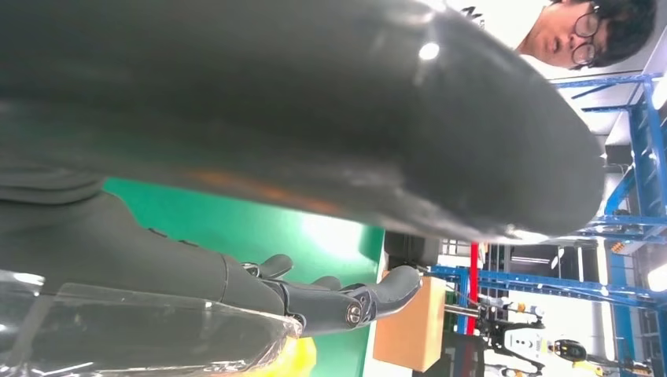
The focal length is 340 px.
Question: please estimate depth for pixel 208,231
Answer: Estimated at 33.5 cm.

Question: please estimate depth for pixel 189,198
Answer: Estimated at 31.3 cm.

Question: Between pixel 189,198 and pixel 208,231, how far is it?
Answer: Straight line: 4.1 cm.

